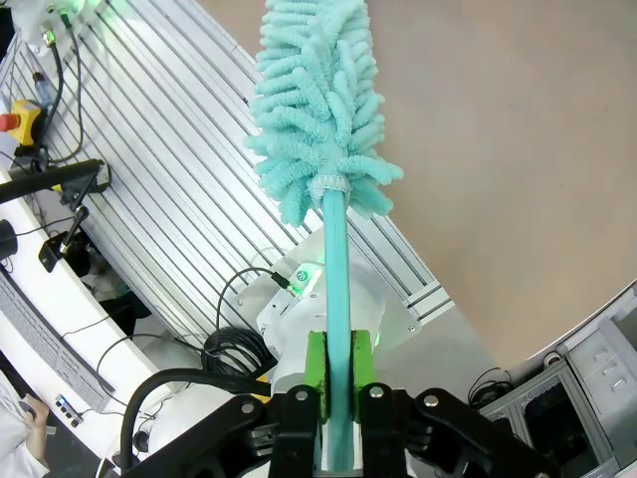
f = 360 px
Looking at the teal duster at (317, 111) and point (605, 230), the one further back is point (605, 230).
Of point (258, 200) and point (597, 269), the one in front from the camera's view is point (597, 269).
In this image, the depth of point (40, 394) is roughly 87.0 centimetres.
From the lens, point (579, 33) is about 24.5 centimetres away.
Straight-line distance, the teal duster at (317, 111) to point (193, 348): 63.1 centimetres.
Along the camera's viewing axis, point (562, 360) is 128.9 centimetres out.
The z-distance from the camera to point (193, 348) is 68.0 centimetres.
